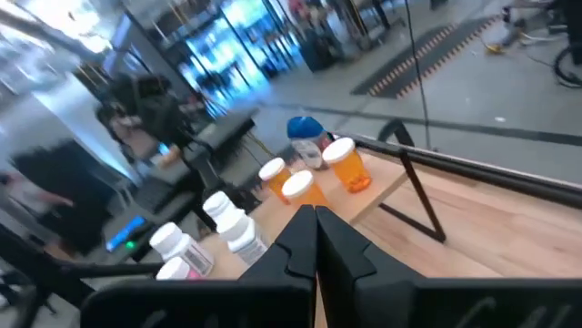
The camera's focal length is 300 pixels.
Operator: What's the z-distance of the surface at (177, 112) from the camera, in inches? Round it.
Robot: 24 inches
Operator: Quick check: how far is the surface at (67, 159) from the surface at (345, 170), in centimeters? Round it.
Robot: 420 centimeters
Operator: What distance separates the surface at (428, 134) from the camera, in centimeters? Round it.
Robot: 216 centimeters
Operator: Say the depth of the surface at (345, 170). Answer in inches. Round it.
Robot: 15 inches
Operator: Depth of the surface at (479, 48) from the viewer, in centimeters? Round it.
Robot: 276 centimeters
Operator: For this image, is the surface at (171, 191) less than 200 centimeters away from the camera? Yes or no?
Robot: yes
